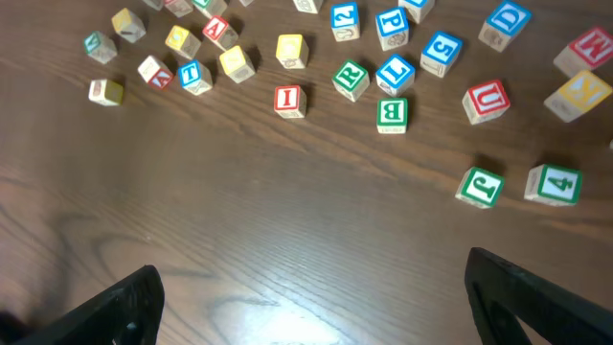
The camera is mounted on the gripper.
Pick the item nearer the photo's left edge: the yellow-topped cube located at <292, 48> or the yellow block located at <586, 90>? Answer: The yellow-topped cube.
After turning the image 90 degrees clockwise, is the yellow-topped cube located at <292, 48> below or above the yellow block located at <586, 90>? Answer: Above.
